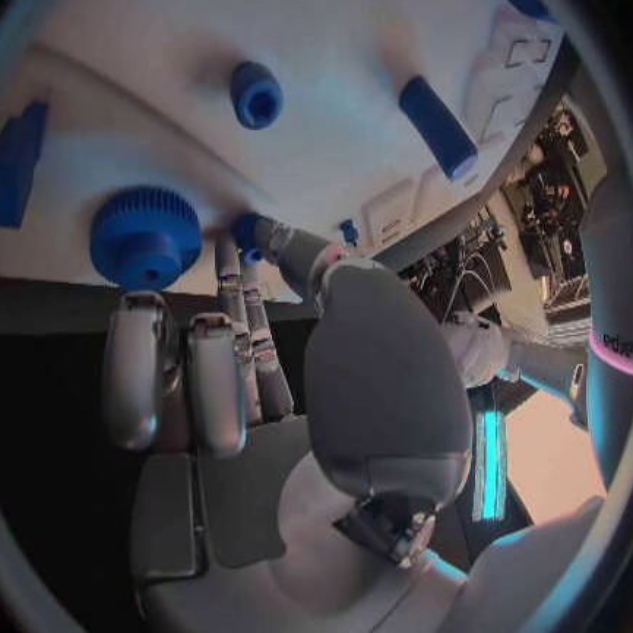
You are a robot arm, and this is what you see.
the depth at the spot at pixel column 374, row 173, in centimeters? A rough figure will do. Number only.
13

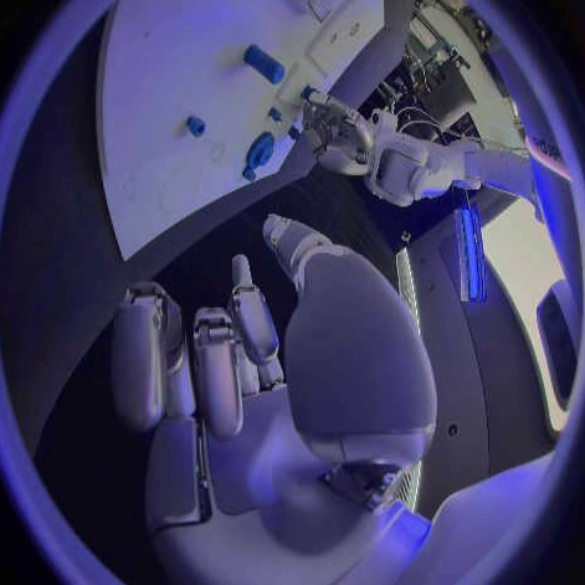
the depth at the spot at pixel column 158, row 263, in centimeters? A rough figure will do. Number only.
23

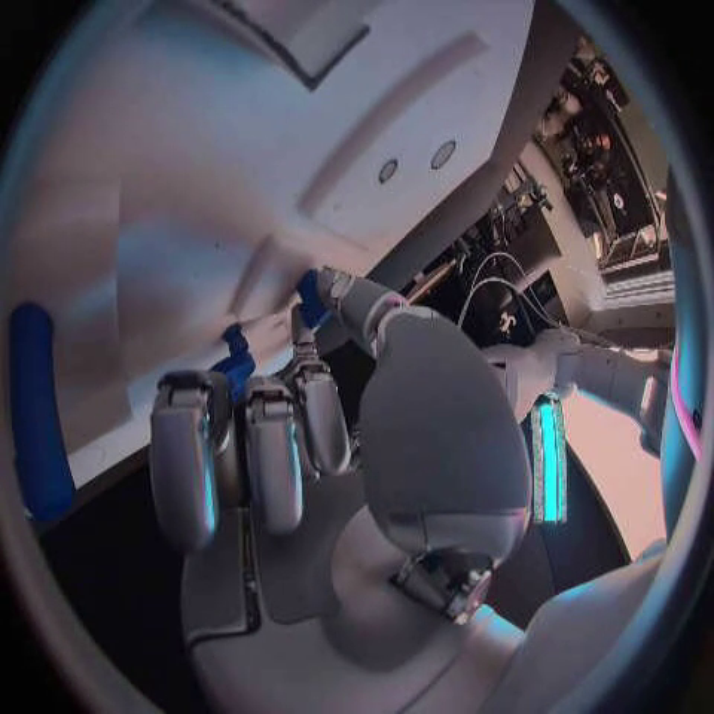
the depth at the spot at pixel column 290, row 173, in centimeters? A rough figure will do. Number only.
6

